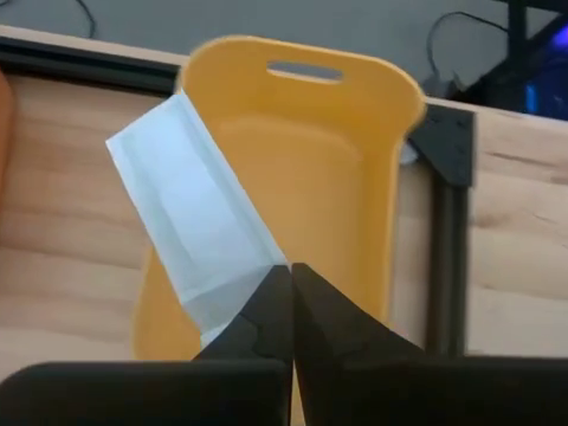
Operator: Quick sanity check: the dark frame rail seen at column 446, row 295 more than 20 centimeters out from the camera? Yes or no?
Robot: yes
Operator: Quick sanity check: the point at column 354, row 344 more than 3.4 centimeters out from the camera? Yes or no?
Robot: yes
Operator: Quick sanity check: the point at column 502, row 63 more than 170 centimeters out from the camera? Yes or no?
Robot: no
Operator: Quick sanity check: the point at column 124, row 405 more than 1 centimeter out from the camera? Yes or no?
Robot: yes
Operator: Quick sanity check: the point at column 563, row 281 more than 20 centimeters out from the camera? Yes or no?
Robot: yes
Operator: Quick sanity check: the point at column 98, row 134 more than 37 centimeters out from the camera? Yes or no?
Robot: no
